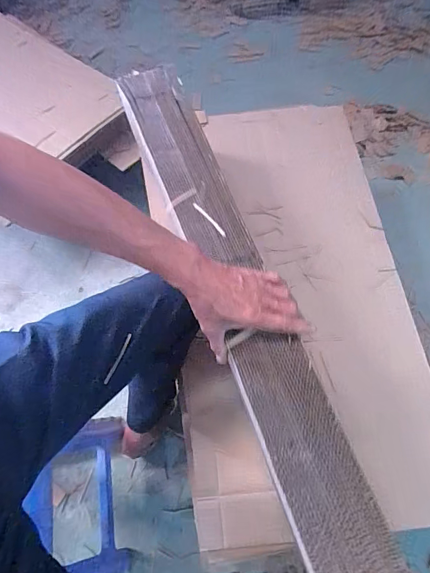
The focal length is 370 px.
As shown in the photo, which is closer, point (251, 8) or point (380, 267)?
point (380, 267)

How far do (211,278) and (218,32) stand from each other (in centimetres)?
147.4

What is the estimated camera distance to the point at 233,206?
56.7cm

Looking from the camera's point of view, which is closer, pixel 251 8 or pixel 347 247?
pixel 347 247

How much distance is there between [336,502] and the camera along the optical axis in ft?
1.280

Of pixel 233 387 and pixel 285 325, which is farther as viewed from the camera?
pixel 233 387

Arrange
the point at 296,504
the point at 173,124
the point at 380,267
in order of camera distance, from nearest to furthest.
the point at 296,504, the point at 173,124, the point at 380,267

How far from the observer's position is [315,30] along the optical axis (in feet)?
4.850

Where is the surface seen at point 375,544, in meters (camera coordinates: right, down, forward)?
(0.165, 0.266, 0.376)

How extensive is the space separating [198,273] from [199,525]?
44.1cm

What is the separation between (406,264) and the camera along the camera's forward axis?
112.4 cm

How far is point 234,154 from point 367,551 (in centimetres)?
80.2

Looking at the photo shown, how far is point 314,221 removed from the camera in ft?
2.714

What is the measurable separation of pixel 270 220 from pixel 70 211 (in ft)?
1.762

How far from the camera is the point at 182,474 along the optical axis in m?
0.855

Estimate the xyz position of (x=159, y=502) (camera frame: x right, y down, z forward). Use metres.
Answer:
(-0.127, 0.493, 0.840)

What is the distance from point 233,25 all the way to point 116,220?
1492mm

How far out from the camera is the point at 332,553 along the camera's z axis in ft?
1.214

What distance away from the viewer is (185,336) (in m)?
0.643

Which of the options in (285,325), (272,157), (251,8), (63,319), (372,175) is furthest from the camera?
(251,8)

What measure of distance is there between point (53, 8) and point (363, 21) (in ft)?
4.252

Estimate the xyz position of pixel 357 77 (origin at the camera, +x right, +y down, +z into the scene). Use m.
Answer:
(0.567, -0.825, 1.473)

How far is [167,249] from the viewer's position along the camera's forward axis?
432mm
